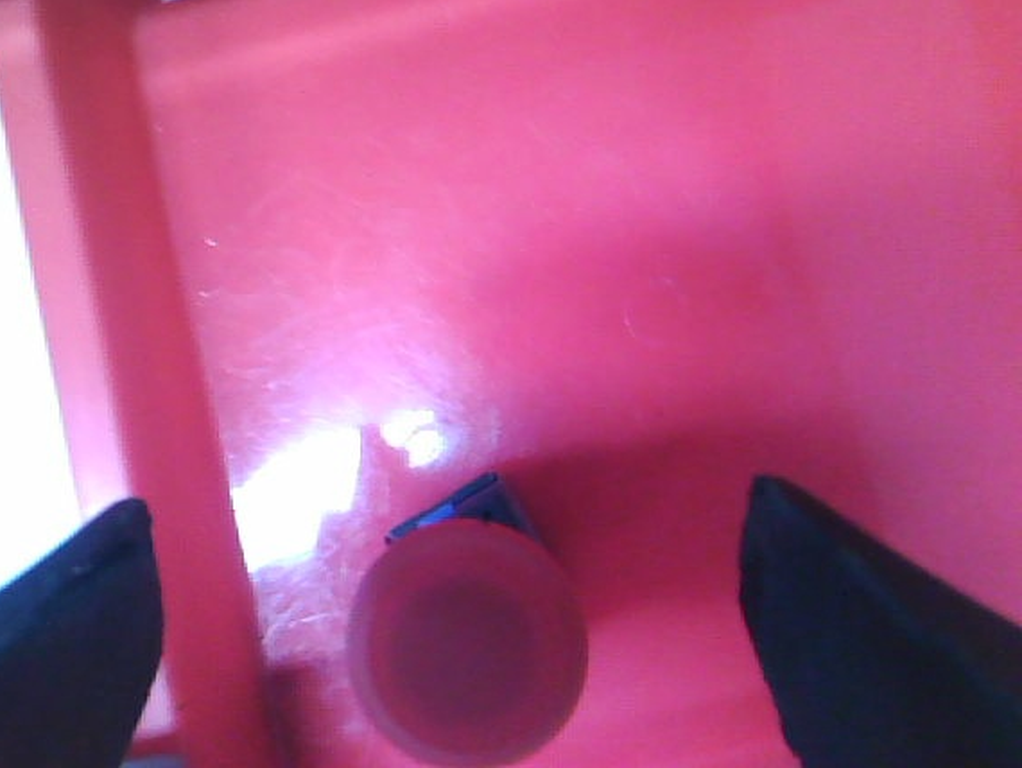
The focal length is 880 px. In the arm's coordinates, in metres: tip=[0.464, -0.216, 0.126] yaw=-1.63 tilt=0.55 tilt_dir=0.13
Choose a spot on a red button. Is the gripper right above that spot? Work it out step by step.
Red button: at (468, 645)
Going straight down, the gripper lands at: (474, 545)
Error right in the picture ≈ -0.001 m
Error up in the picture ≈ -0.015 m
Picture right, in the arm's axes = (cos(yaw), sin(yaw)) = (cos(-1.63), sin(-1.63)) = (-0.059, -0.998)
Picture up, in the arm's axes = (-sin(yaw), cos(yaw)) = (0.998, -0.059)
Move = error right · picture right + error up · picture up = -0.001 · (-0.059, -0.998) + (-0.015) · (0.998, -0.059) = (-0.015, 0.002) m
Target = tip + move = (0.464, -0.216) + (-0.015, 0.002) = (0.449, -0.214) m
Distance to move = √((-0.015)² + 0.002²) = 0.015 m
Lined up (within 0.02 m)? 0.015 < 0.02, so yes
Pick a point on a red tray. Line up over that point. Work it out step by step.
Red tray: at (592, 232)
Going straight down, the gripper lands at: (474, 545)
Error right in the picture ≈ 0.024 m
Error up in the picture ≈ 0.069 m
Picture right, in the arm's axes = (cos(yaw), sin(yaw)) = (cos(-1.63), sin(-1.63)) = (-0.059, -0.998)
Picture up, in the arm's axes = (-sin(yaw), cos(yaw)) = (0.998, -0.059)
Move = error right · picture right + error up · picture up = 0.024 · (-0.059, -0.998) + 0.069 · (0.998, -0.059) = (0.067, -0.028) m
Target = tip + move = (0.464, -0.216) + (0.067, -0.028) = (0.531, -0.244) m
Distance to move = √(0.067² + (-0.028)²) = 0.073 m
Lined up before moving (within 0.02 m)? 0.073 ≥ 0.02, so no
